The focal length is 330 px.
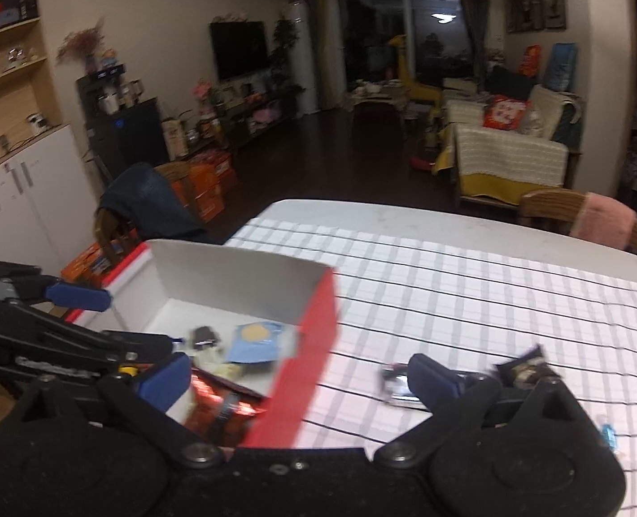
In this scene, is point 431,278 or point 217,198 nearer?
point 431,278

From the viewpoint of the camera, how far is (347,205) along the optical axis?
68.8cm

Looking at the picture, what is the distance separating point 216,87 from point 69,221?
2328 millimetres

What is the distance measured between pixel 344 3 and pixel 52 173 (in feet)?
14.838

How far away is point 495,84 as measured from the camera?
3.216 metres

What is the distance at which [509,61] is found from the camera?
10.287ft

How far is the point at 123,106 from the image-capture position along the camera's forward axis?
6.043 ft

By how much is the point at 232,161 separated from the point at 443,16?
3.648 meters

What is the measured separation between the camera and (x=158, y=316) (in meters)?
0.463

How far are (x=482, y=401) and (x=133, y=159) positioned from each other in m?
2.385

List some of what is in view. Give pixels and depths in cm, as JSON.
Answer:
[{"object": "dark wrapper", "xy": [527, 369], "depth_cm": 30.7}, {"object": "blue packet", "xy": [256, 341], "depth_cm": 37.6}]

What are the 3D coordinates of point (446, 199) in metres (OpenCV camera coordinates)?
(0.896, -0.419, 2.194)

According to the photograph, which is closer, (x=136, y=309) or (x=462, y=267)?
(x=136, y=309)

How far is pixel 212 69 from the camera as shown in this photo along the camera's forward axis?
299.2cm

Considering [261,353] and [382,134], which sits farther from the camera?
[382,134]

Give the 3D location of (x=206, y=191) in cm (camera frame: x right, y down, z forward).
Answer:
(-76.8, -47.0, 218.1)

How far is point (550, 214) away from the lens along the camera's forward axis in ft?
2.230

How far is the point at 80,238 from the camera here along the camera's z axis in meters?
1.648
